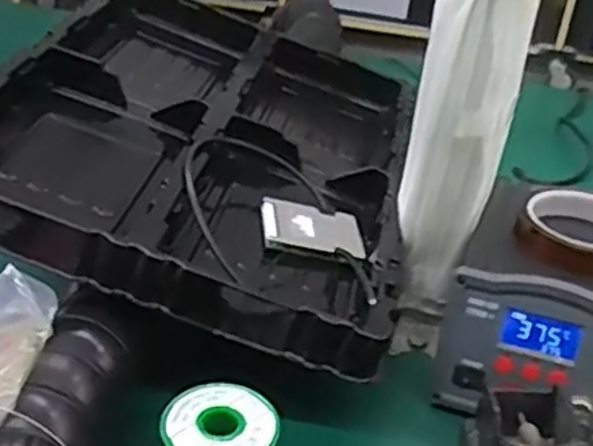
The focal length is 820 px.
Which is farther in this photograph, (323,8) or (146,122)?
(323,8)

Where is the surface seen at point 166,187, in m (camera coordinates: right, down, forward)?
(-0.093, -0.026, 0.584)

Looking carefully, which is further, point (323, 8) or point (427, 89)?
point (323, 8)

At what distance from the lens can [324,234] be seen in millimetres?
644

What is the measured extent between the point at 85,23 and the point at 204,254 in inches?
11.57

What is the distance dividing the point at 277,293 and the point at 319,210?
0.097 metres

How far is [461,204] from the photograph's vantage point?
610 mm

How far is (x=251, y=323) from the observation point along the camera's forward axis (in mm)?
571

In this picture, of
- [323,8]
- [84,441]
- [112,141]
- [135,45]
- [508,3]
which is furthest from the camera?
[323,8]

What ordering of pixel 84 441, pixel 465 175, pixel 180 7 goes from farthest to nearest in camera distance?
1. pixel 180 7
2. pixel 465 175
3. pixel 84 441

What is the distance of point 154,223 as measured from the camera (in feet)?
1.778

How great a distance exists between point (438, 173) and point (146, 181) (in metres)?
0.222

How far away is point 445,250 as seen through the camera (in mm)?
629

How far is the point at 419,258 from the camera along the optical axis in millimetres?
639

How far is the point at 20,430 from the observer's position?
421 millimetres

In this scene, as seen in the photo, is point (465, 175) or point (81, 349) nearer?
point (81, 349)

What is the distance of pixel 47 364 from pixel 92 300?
9.6 cm

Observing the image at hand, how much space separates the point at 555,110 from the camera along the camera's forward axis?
1.091 meters

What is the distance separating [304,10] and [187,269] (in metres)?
0.674

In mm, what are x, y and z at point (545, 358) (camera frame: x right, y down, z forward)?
(169, 93, 564)

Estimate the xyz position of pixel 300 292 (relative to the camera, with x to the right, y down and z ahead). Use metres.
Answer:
(0.003, 0.051, 0.603)

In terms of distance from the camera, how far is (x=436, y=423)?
589 millimetres

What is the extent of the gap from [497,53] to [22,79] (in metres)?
0.366
